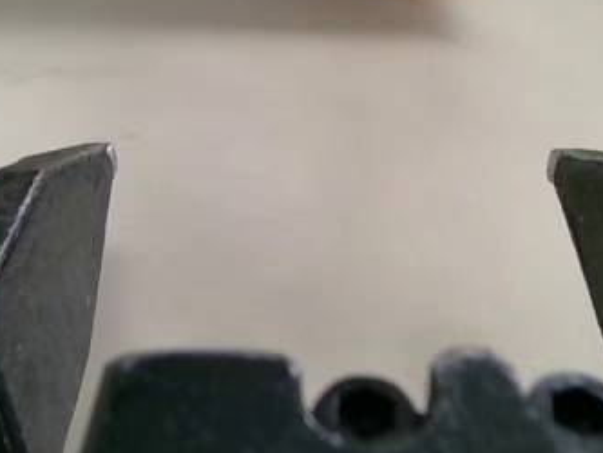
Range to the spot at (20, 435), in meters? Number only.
0.068

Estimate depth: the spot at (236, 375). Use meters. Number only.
0.057

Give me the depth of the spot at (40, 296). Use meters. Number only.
0.073

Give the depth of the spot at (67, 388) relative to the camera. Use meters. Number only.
0.080

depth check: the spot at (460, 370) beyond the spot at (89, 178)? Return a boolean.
false

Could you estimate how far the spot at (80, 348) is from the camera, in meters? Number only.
0.087

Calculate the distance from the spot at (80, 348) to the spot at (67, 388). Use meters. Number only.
0.007

